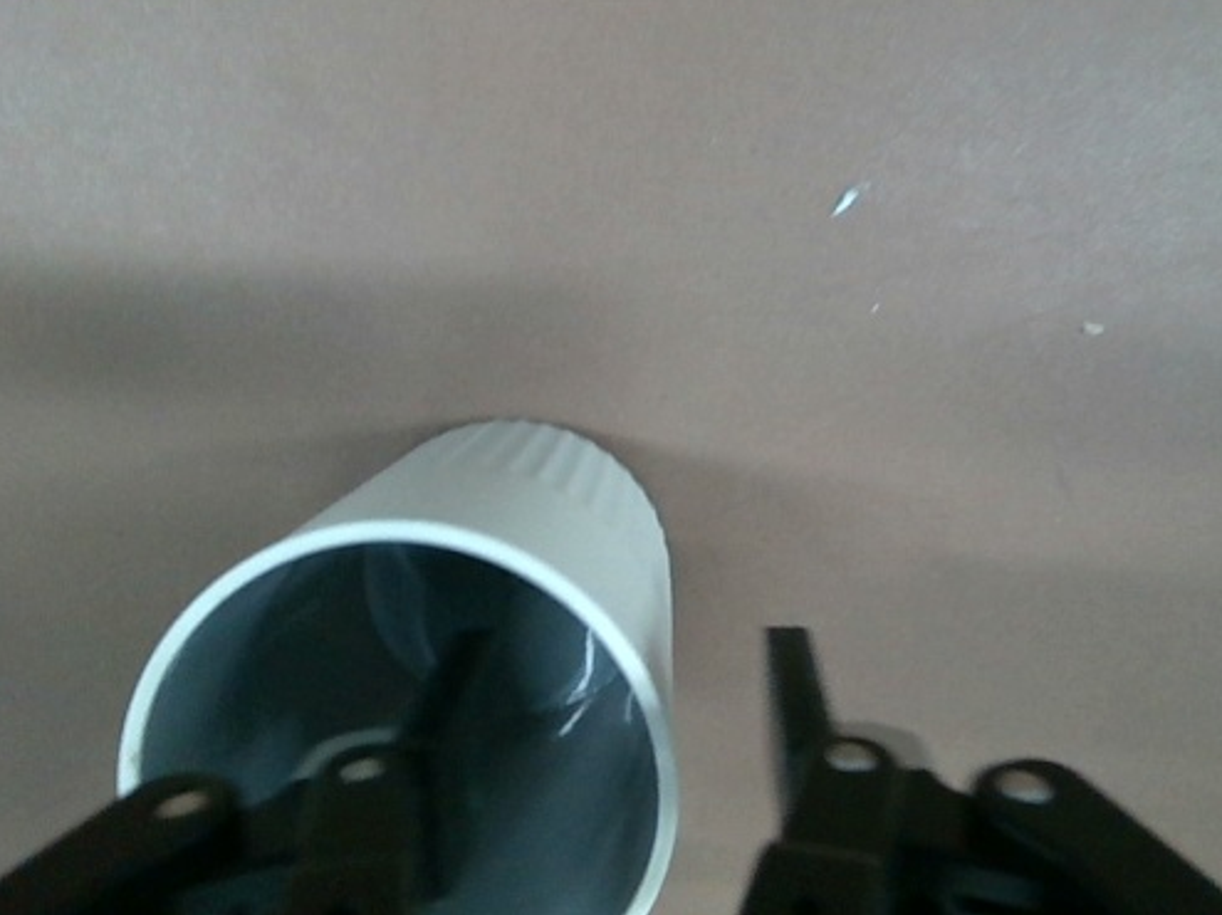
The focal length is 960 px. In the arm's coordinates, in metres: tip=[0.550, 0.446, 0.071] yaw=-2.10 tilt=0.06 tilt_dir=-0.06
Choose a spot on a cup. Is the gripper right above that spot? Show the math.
Cup: pixel (565, 745)
Where the gripper would land: (630, 676)
Gap right in the picture ≈ -0.017 m
Gap up in the picture ≈ -0.027 m
Picture right, in the arm's axes = (cos(yaw), sin(yaw)) = (cos(-2.10), sin(-2.10)) = (-0.505, -0.863)
Picture up, in the arm's axes = (-sin(yaw), cos(yaw)) = (0.863, -0.505)
Move = gap right * picture right + gap up * picture up = -0.017 * (-0.505, -0.863) + (-0.027) * (0.863, -0.505) = (-0.015, 0.028) m
Target = tip + move = (0.550, 0.446) + (-0.015, 0.028) = (0.535, 0.474) m
Length of the move = sqrt((-0.015)^2 + 0.028^2) = 0.032 m
Lined up (within 0.02 m)? 0.032 >= 0.02, so no
